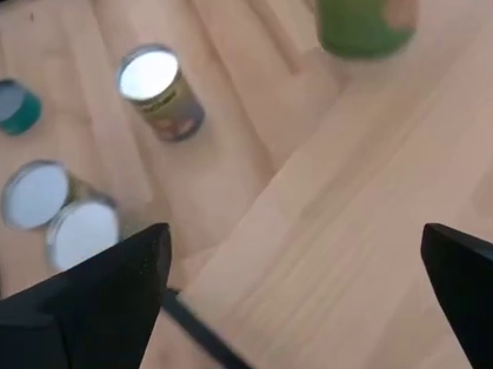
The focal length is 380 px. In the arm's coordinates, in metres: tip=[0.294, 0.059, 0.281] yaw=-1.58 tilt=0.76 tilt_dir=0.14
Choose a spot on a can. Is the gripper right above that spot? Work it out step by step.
Can: at (153, 85)
Going straight down, the gripper lands at: (314, 288)
Offset right in the image ≈ -0.151 m
Offset up in the image ≈ 0.199 m
Image right, in the arm's axes = (cos(yaw), sin(yaw)) = (cos(-1.58), sin(-1.58)) = (-0.009, -1.000)
Image up, in the arm's axes = (-sin(yaw), cos(yaw)) = (1.000, -0.009)
Move = offset right × image right + offset up × image up = -0.151 × (-0.009, -1.000) + 0.199 × (1.000, -0.009) = (0.200, 0.149) m
Target = tip + move = (0.294, 0.059) + (0.200, 0.149) = (0.494, 0.208) m
Distance to move = √(0.200² + 0.149²) = 0.249 m
Lined up (within 0.02 m)? 0.249 ≥ 0.02, so no
